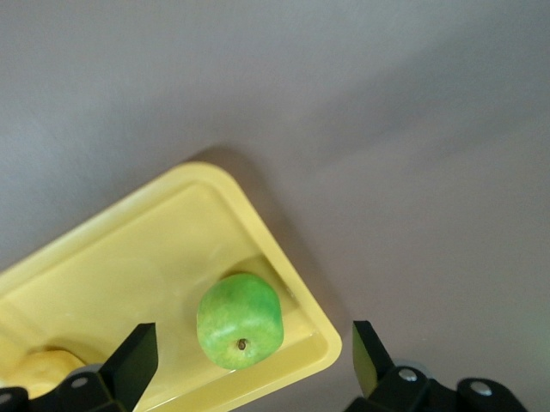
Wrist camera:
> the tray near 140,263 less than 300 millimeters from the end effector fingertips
Yes
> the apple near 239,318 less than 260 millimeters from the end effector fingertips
Yes
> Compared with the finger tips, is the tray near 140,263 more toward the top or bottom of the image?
Top
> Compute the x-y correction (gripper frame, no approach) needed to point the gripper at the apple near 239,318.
Left: 20 millimeters / down: 47 millimeters
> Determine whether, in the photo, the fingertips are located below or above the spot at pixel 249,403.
Above
